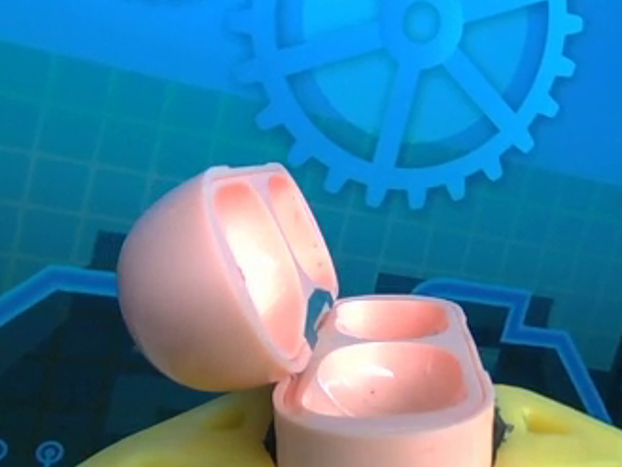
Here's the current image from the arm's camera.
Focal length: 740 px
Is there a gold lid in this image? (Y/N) N
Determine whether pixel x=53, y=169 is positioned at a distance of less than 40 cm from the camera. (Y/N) N
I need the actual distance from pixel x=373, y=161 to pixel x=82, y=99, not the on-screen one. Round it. The distance is about 21 cm.
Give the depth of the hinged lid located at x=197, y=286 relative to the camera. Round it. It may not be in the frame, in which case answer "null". 6 cm.
